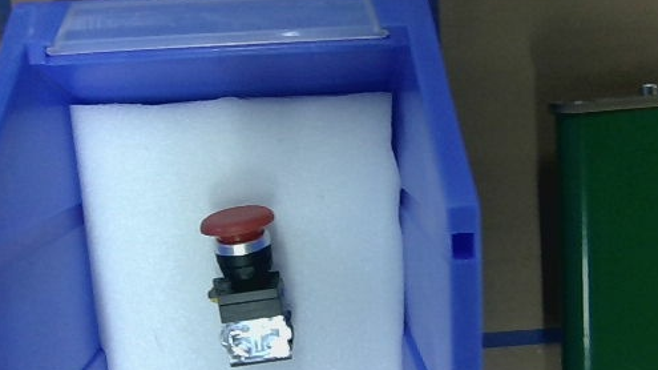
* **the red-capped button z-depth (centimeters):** 31.1
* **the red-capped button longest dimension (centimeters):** 3.7
